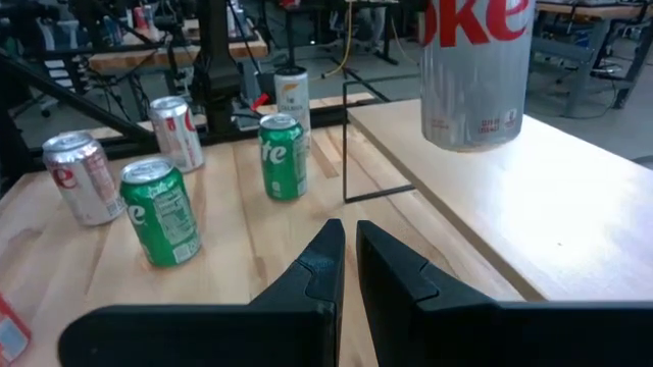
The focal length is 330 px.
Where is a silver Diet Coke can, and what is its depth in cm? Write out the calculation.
Position in the image: (474, 32)
Edges: (421, 75), (526, 75)
Size in the image = 526 - 421 = 105 px
Physical size ≈ 6.2 cm
Distance = focal length · physical size / size in the image = 330 · 6.2 / 105 = 19.5 cm
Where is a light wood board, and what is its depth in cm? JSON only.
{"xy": [543, 198], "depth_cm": 25.6}
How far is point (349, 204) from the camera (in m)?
0.499
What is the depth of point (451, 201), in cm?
25.5
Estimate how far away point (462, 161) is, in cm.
30.7
